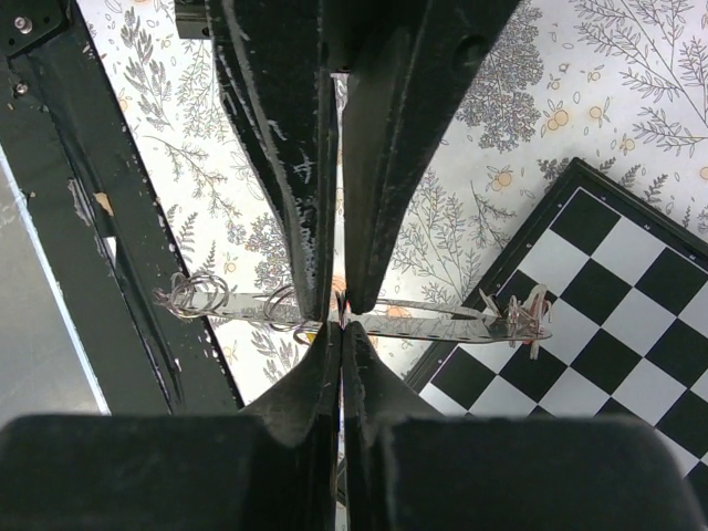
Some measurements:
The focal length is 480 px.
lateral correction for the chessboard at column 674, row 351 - right
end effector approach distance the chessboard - 3.4 in
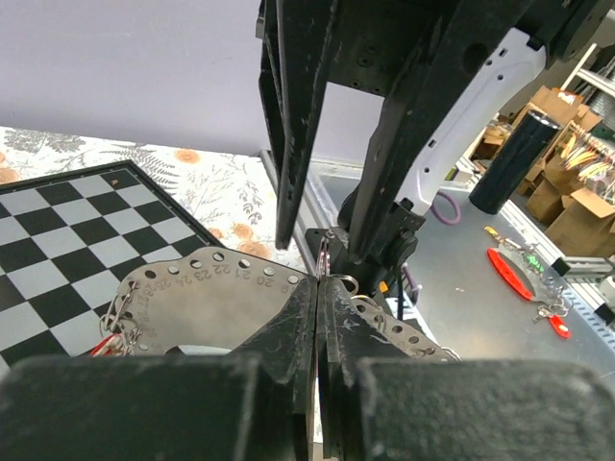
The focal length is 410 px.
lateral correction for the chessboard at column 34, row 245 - left
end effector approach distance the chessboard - 6.4 in
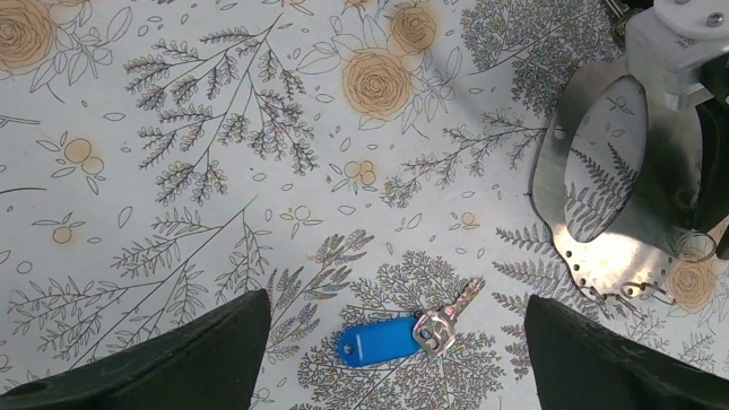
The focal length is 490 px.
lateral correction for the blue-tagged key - left
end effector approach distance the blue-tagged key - 1.9 in
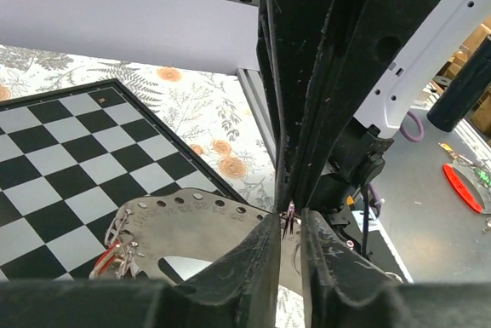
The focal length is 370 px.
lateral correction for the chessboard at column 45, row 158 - left
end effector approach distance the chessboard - 6.9 in
